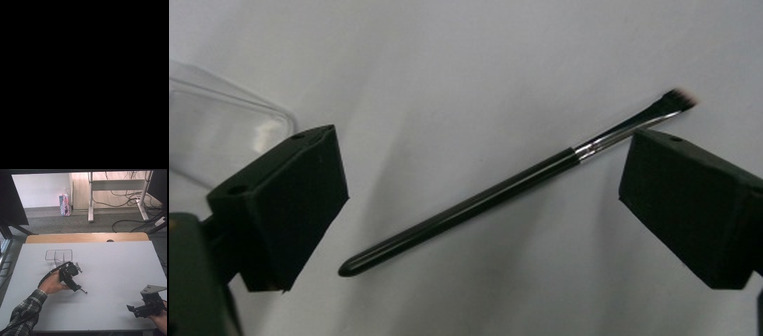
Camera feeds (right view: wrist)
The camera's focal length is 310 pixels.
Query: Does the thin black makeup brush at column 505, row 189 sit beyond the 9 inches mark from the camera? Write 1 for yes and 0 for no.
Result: 0
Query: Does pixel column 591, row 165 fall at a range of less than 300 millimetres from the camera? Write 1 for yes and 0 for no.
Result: 1
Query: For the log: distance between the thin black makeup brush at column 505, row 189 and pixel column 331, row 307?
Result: about 8.9 centimetres
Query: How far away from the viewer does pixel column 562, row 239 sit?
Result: about 12.2 centimetres
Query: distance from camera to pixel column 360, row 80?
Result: about 12.9 centimetres
